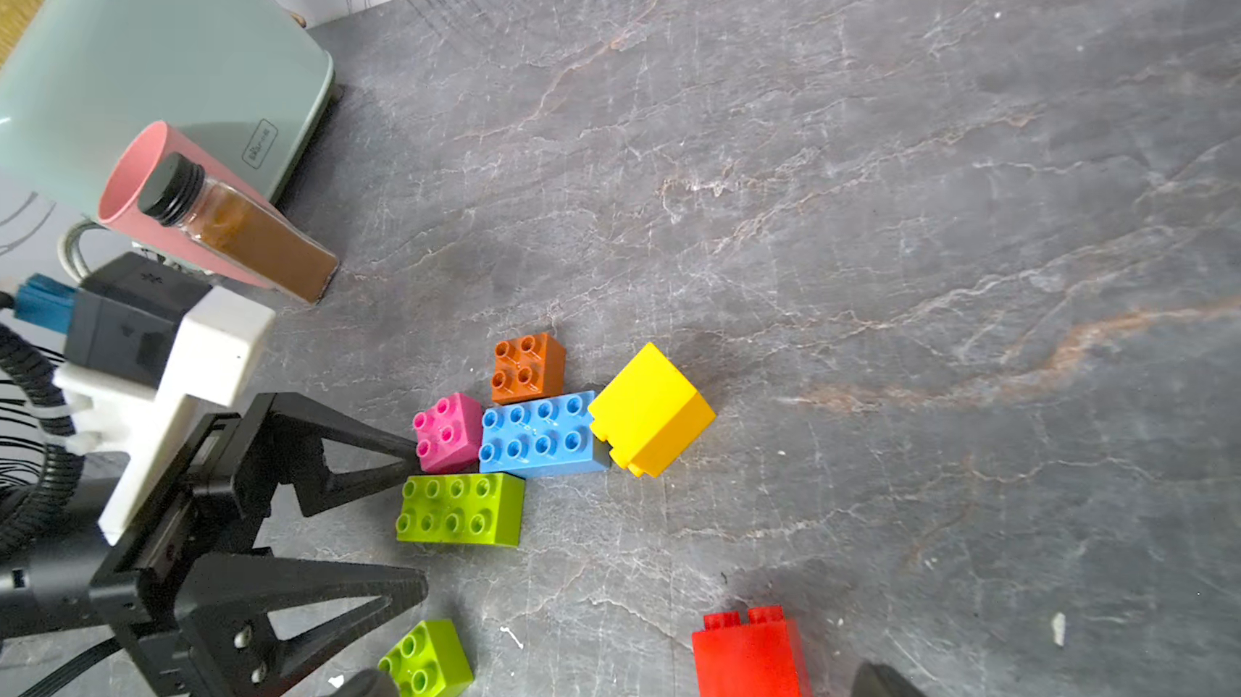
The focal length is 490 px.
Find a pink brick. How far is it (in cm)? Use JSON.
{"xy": [447, 426], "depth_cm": 25.5}
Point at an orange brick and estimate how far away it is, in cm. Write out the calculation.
Position in the image: (529, 360)
Edges: (494, 373), (564, 361)
Size in pixels = sqrt((564 - 494)^2 + (373 - 361)^2) = 71 px
True size ≈ 3.6 cm
Distance = focal length * true size / size in pixels = 490 * 3.6 / 71 = 24.8 cm
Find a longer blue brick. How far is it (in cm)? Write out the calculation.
Position in the image: (539, 441)
Edges: (538, 400), (546, 475)
Size in pixels = sqrt((546 - 538)^2 + (475 - 400)^2) = 75 px
True size ≈ 3.4 cm
Distance = focal length * true size / size in pixels = 490 * 3.4 / 75 = 22.2 cm
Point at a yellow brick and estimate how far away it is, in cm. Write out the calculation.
Position in the image: (650, 411)
Edges: (611, 451), (685, 378)
Size in pixels = sqrt((685 - 611)^2 + (451 - 378)^2) = 104 px
True size ≈ 4.1 cm
Distance = focal length * true size / size in pixels = 490 * 4.1 / 104 = 19.3 cm
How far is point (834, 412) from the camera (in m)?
0.20
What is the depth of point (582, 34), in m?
0.34
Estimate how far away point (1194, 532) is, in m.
0.14
